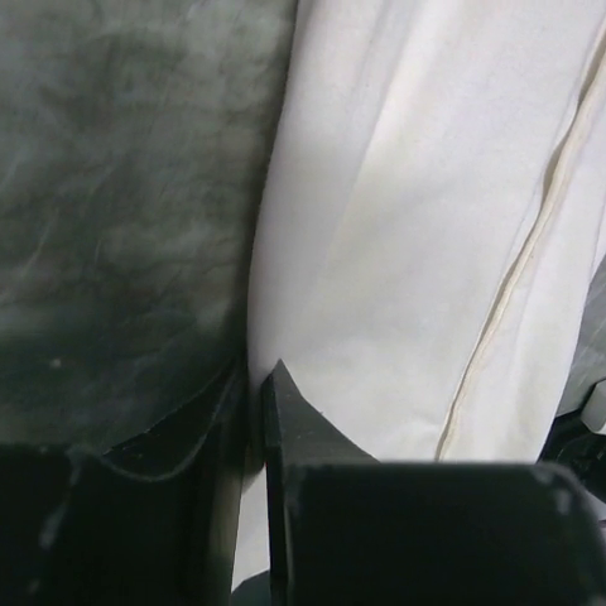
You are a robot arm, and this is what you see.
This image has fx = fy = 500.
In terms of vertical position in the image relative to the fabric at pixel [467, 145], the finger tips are further down.
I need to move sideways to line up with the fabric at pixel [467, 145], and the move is 6.7 cm to the right.
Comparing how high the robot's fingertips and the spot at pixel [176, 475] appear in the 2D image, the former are higher.
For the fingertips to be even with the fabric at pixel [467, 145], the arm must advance 5.7 cm.
